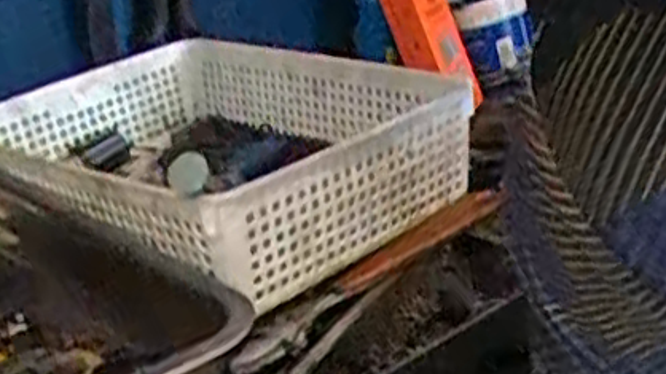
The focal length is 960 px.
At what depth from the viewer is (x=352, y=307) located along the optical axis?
1.901 feet

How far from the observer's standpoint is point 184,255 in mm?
543

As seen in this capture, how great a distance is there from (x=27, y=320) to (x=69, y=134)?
0.29m

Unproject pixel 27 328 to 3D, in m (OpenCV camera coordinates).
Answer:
(-0.165, 0.077, 0.516)

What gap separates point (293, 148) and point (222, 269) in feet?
0.82

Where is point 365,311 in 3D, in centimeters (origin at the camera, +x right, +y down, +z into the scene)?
(2.0, 7.5, 57.8)

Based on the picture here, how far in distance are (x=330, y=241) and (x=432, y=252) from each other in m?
0.07

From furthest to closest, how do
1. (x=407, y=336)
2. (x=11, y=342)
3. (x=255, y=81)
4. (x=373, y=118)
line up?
1. (x=255, y=81)
2. (x=373, y=118)
3. (x=407, y=336)
4. (x=11, y=342)

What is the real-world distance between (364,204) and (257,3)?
1.426 feet

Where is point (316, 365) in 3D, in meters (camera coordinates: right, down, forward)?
(-0.009, 0.101, 0.540)

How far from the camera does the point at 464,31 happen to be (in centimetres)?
97.9

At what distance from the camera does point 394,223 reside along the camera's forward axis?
0.62 meters

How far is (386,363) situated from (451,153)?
16.5 centimetres

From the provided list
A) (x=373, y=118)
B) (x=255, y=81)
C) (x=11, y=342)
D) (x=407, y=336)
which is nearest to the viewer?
(x=11, y=342)

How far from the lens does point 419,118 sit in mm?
612

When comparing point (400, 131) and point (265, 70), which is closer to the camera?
point (400, 131)

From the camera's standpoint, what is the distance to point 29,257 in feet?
1.83

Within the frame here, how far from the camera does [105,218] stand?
23.15 inches

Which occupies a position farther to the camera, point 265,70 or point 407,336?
point 265,70

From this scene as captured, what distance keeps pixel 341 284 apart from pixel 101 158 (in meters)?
0.31

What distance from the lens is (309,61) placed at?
76.3 cm

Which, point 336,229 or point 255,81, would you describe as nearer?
point 336,229

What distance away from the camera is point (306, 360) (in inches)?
21.58
